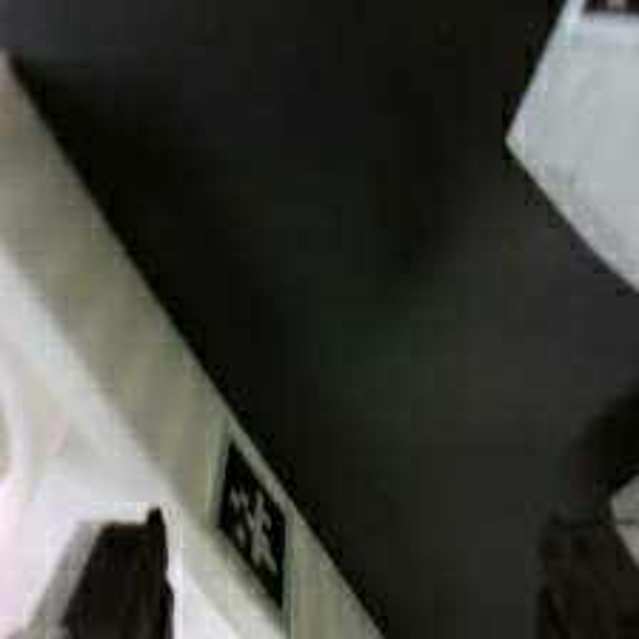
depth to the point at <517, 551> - 5.4 inches
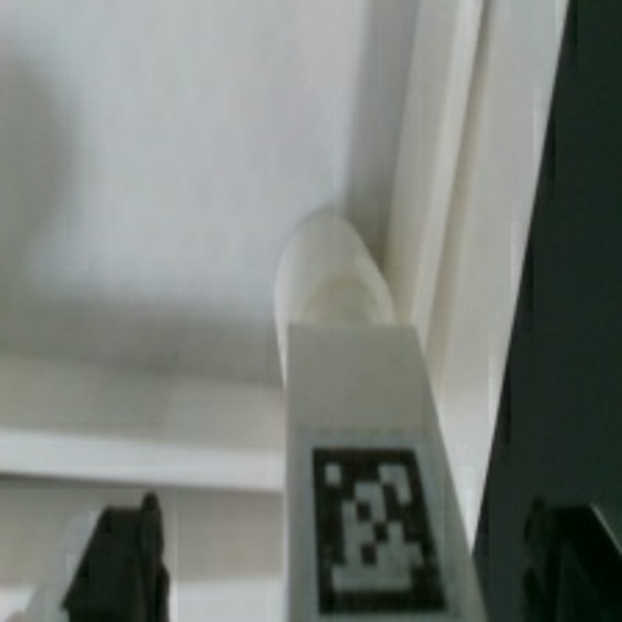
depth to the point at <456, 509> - 3.1 inches
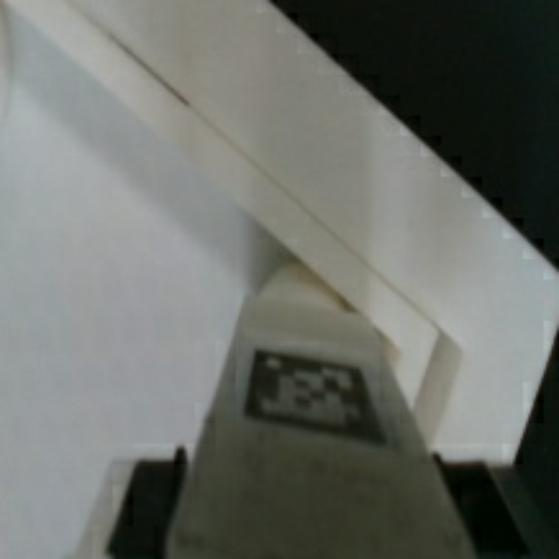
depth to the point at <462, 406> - 4.1 inches
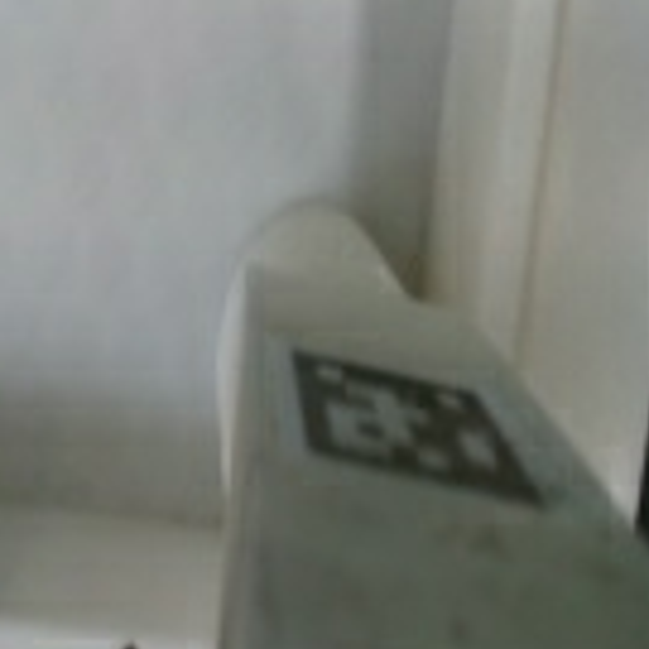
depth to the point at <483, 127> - 4.5 inches
